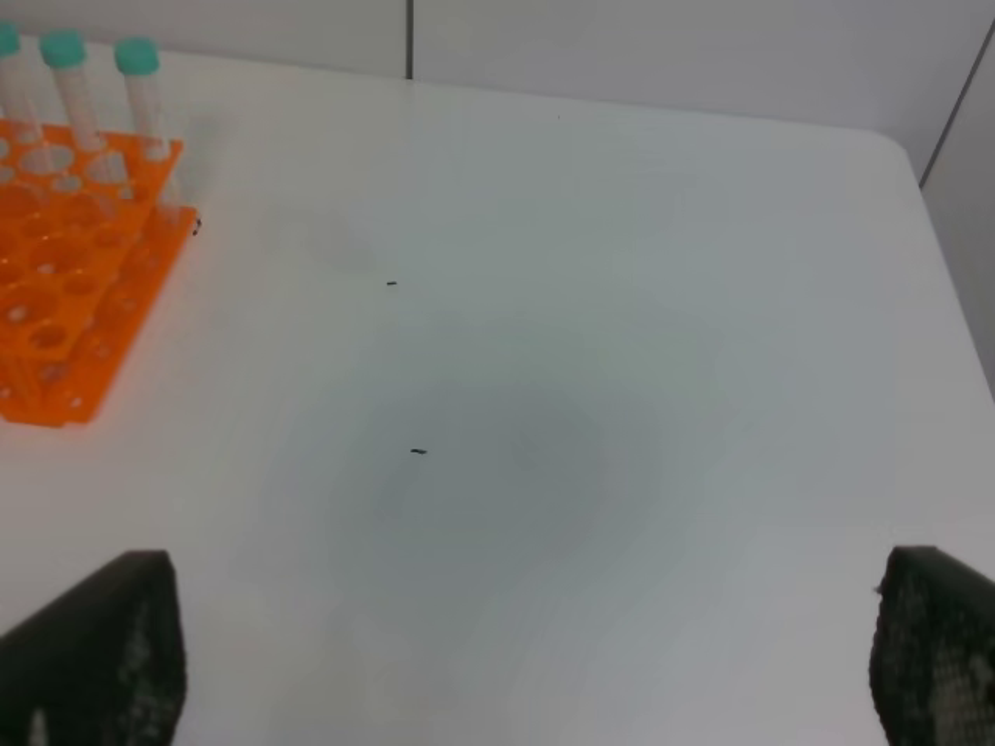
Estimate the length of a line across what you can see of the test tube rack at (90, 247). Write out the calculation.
Physical size ≈ 13.3 cm
Edges: (98, 153), (98, 409)
Apparent size = 409 - 153 = 256 px
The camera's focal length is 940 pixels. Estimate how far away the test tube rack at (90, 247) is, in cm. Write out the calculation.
Depth = focal length · physical size / apparent size = 940 · 13.3 / 256 = 48.8 cm
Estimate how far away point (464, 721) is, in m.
0.38
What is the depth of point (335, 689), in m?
0.38
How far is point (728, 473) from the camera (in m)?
0.48
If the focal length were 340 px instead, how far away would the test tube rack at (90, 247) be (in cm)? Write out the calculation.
Depth = focal length · physical size / apparent size = 340 · 13.3 / 256 = 17.7 cm
